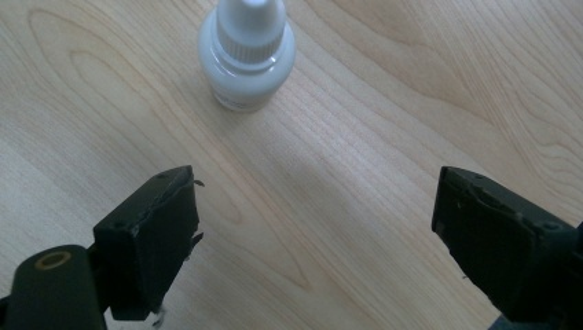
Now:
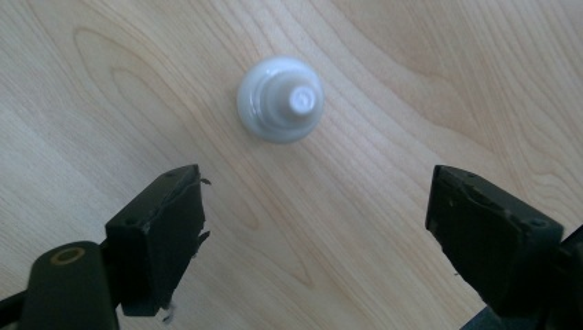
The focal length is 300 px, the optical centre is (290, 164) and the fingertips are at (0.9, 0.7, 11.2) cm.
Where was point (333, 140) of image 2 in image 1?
[317, 118]
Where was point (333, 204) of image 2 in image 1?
[324, 189]
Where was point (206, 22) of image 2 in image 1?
out of view
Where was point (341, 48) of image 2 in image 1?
[317, 21]
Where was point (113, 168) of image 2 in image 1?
[74, 161]
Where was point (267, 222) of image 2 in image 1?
[251, 214]
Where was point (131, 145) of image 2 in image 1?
[94, 133]
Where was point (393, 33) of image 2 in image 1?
[369, 3]
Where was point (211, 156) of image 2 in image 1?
[183, 141]
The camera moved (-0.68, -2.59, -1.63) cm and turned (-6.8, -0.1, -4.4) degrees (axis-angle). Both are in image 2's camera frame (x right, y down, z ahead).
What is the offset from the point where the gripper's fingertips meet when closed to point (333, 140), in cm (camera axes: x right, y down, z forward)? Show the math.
Same point in image 1: (317, 118)
Lens distortion: small
Without the rotation = (317, 118) rotated by (6.8, 0.1, 4.4) degrees = (323, 83)
Shift in y = 83 − 140 = -57 px
Pixels from centre = 83 − 164 = -81 px
Depth = (focal length × move down − pixels from centre × move ahead) ÷ shift = (300 × (-2.59) − (-81) × (-1.63)) ÷ (-57) = (-777 − 132.03) ÷ (-57) = -909.03 ÷ (-57) = 15.9 cm
Right of the camera = (x − centre x) × depth ÷ focal length = (333 − 290) × 15.9 ÷ 300 = 2.3 cm
Down from the camera = (y − centre y) × depth ÷ focal length = (140 − 164) × 15.9 ÷ 300 = -1.3 cm
Offset = (right, down, depth) − fingertips = (2.3, -1.3, 15.9) − (0.9, 0.7, 11.2) = (1.4, -2.0, 4.7) cm
Between the fingers? no
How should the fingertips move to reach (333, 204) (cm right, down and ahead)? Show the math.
Same point in image 1: (324, 189)
Lens distortion: small
Without the rotation = (324, 189) rotated by (6.8, 0.1, 4.4) degrees = (324, 156)
Shift in y = 156 − 204 = -48 px
Pixels from centre = 156 − 164 = -8 px
Depth = (focal length × move down − pixels from centre × move ahead) ÷ shift = (300 × (-2.59) − (-8) × (-1.63)) ÷ (-48) = (-777 − 13.04) ÷ (-48) = -790.04 ÷ (-48) = 16.5 cm
Right of the camera = (x − centre x) × depth ÷ focal length = (333 − 290) × 16.5 ÷ 300 = 2.4 cm
Down from the camera = (y − centre y) × depth ÷ focal length = (204 − 164) × 16.5 ÷ 300 = 2.2 cm
Offset = (right, down, depth) − fingertips = (2.4, 2.2, 16.5) − (0.9, 0.7, 11.2) = (1.5, 1.5, 5.3) cm
Between the fingers? no
